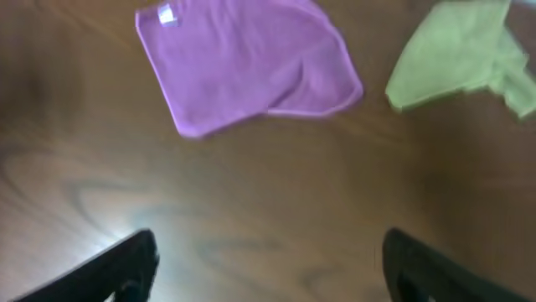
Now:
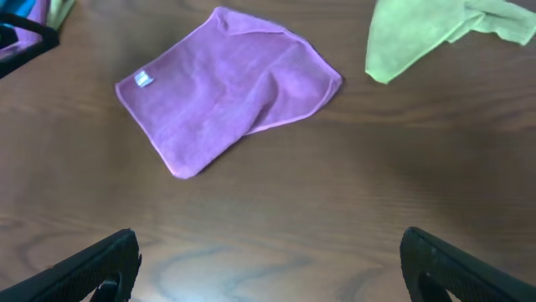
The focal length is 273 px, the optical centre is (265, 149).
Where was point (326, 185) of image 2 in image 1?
[318, 185]
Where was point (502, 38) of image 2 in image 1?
[506, 103]
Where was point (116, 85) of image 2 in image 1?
[137, 13]
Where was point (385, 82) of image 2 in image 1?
[399, 107]
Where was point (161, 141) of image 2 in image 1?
[172, 91]
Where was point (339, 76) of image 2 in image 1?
[361, 87]
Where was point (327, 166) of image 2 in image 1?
[324, 168]
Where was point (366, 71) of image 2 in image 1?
[386, 91]
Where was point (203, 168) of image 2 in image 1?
[210, 133]
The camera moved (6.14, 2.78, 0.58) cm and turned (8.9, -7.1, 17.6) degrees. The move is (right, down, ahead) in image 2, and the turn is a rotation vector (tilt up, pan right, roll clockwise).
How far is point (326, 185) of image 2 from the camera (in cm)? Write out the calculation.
Match in image 1: (318, 185)
Lens distortion: small
Corrected for the turn = (318, 185) rotated by (-8.9, 7.1, -17.6) degrees = (372, 206)
Shift in x = 372 - 326 = 46 px
Pixels from centre = 372 - 265 = 107 px
Depth = (focal length * move right - pixels from centre * move ahead) / shift = (273 * 6.14 - 107 * 0.58) / 46 = (1676.22 - 62.06) / 46 = 1614.16 / 46 = 35.1 cm
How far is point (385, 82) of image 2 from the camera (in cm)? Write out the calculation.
Match in image 1: (399, 107)
Lens distortion: small
Corrected for the turn = (399, 107) rotated by (-8.9, 7.1, -17.6) degrees = (426, 102)
Shift in x = 426 - 385 = 41 px
Pixels from centre = 426 - 265 = 161 px
Depth = (focal length * move right - pixels from centre * move ahead) / shift = (273 * 6.14 - 161 * 0.58) / 41 = (1676.22 - 93.38) / 41 = 1582.84 / 41 = 38.6 cm
